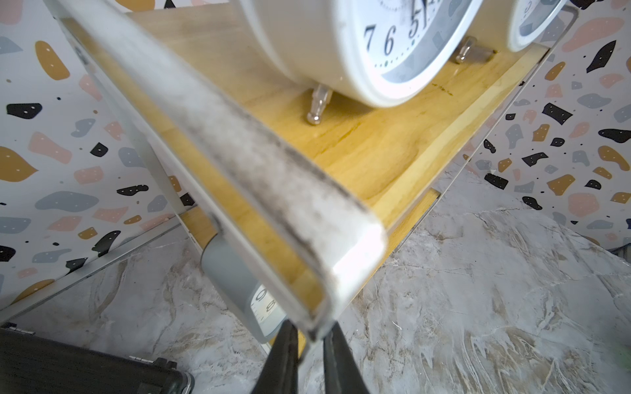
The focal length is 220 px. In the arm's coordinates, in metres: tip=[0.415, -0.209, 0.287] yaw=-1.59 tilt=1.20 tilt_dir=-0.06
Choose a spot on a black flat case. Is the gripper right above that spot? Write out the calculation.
Black flat case: at (85, 368)
Going straight down, the gripper lands at: (292, 387)
Error right in the picture ≈ -0.232 m
Error up in the picture ≈ 0.011 m
Picture right, in the arm's axes = (cos(yaw), sin(yaw)) = (cos(-1.59), sin(-1.59)) = (-0.019, -1.000)
Picture up, in the arm's axes = (-sin(yaw), cos(yaw)) = (1.000, -0.019)
Move = error right × picture right + error up × picture up = -0.232 × (-0.019, -1.000) + 0.011 × (1.000, -0.019) = (0.015, 0.232) m
Goal = tip + move = (0.415, -0.209) + (0.015, 0.232) = (0.430, 0.023) m
Distance to move = √(0.015² + 0.232²) = 0.232 m
Lined up (within 0.02 m)? 0.232 ≥ 0.02, so no
